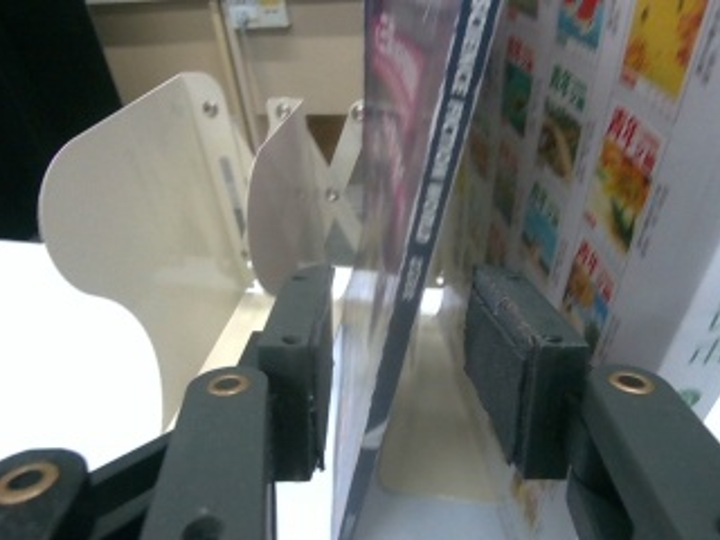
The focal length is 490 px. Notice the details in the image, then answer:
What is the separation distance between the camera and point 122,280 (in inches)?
9.92

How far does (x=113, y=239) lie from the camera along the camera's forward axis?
0.244 m

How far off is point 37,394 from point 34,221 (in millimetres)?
1365

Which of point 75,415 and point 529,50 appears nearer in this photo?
point 529,50

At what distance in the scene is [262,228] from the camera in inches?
10.07

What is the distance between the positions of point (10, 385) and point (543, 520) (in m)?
0.346

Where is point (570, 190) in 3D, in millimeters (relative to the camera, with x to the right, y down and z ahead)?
(58, -22, 134)

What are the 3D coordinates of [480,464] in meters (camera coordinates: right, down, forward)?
(0.065, 0.105, 0.264)

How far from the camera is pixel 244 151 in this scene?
0.318 meters

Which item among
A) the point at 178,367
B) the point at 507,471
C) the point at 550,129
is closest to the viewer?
the point at 550,129

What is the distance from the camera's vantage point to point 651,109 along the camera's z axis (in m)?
0.096

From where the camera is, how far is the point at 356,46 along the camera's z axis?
1.389 metres

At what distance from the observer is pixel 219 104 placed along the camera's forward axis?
0.298 meters

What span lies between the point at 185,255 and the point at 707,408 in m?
0.281

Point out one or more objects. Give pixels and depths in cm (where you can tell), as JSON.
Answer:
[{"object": "thicker white book", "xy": [691, 169], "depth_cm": 8.5}, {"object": "thin purple magazine", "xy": [410, 226]}]

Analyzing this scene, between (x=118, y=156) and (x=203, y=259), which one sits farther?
(x=203, y=259)

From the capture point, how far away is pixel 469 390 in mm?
291

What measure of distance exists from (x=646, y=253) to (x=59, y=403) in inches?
13.70
